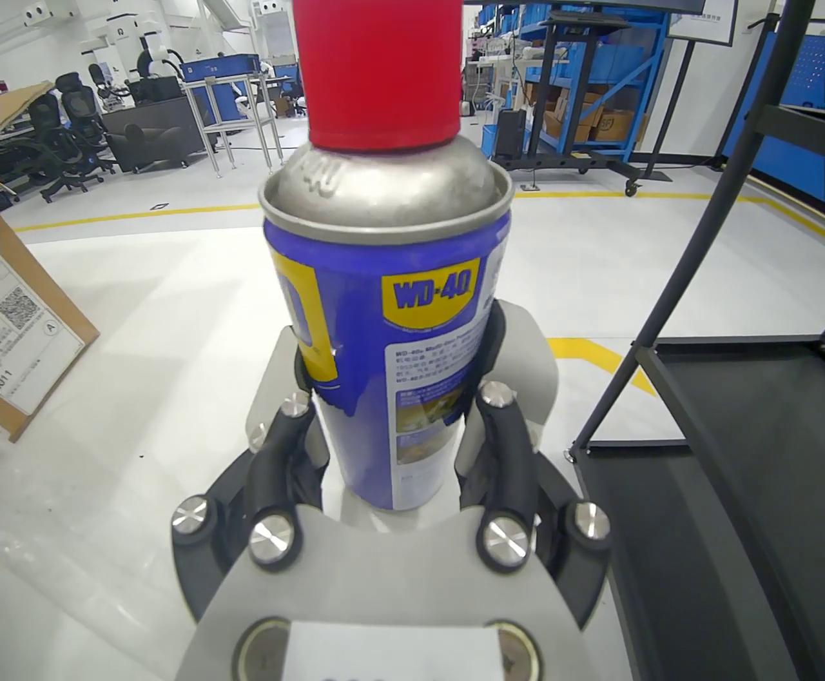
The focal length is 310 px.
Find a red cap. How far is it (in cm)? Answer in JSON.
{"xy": [380, 71], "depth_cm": 5.7}
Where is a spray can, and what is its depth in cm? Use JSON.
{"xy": [386, 272], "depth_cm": 6.5}
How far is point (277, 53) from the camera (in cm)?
459.3
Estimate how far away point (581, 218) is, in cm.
180.8
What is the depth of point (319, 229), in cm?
6.4
